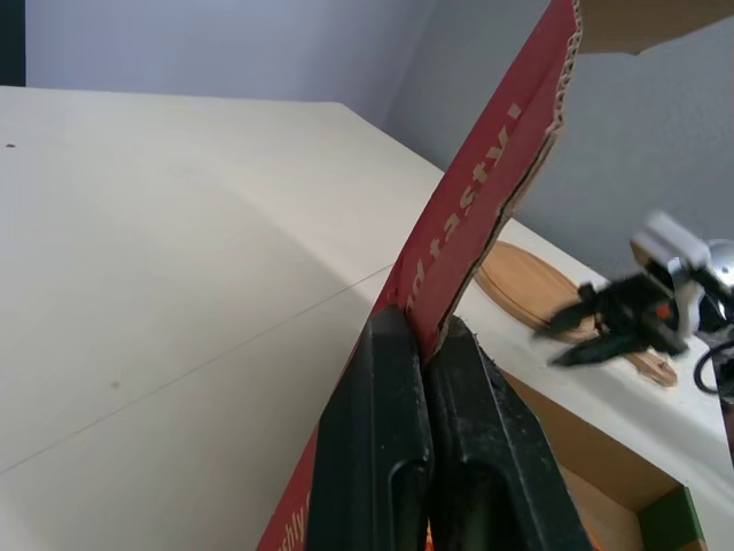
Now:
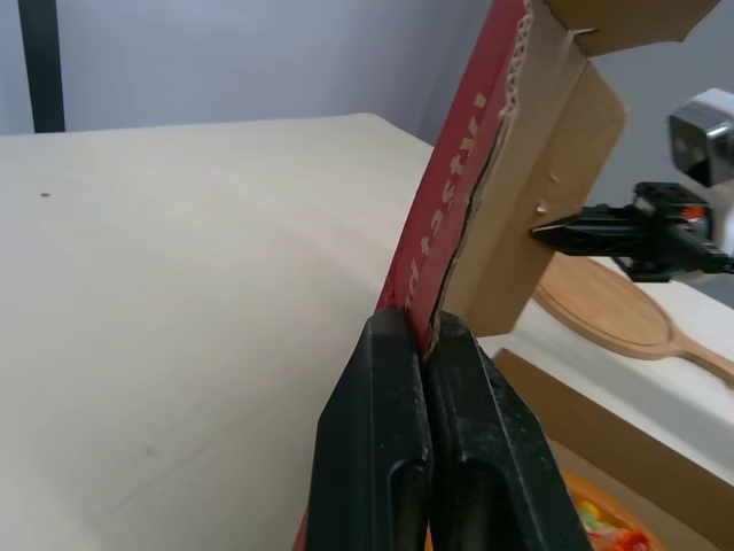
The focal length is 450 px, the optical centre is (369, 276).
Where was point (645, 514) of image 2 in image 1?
hidden
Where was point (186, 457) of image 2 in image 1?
[148, 392]
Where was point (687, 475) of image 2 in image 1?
[591, 433]
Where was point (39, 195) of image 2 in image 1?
[5, 146]
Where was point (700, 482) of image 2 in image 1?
[600, 439]
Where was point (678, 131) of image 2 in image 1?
moved
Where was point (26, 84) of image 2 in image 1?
out of view
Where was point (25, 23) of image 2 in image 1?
out of view
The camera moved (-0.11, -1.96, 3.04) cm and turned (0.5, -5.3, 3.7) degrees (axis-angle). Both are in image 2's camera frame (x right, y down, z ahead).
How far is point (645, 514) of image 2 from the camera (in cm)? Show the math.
Match in image 1: hidden, so can't triangulate
Depth by eye ~ 29.7 cm
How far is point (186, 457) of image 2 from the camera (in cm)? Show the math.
Match in image 1: (148, 392)
Lens distortion: small
Without the rotation = (148, 392) rotated by (-0.5, 5.3, -3.7) degrees = (205, 404)
Disparity in y = 404 - 457 = -53 px
Pixels from centre = 404 - 276 = 128 px
Depth = (focal length * move down - pixels from centre * move ahead) / disparity = (450 * (-1.96) - 128 * 3.04) / (-53) = (-882 - 389.12) / (-53) = -1271.12 / (-53) = 24.0 cm
